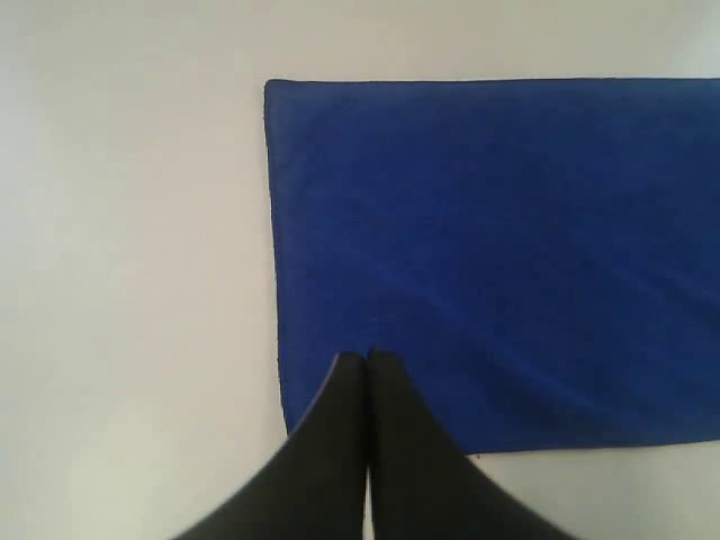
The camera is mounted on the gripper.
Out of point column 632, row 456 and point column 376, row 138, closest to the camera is point column 632, row 456.
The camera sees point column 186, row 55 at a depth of 461mm.
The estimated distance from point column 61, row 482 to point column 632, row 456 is 303mm.
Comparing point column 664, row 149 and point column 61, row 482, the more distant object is point column 664, row 149.
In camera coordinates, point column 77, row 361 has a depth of 318mm.
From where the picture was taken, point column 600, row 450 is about 309mm away.
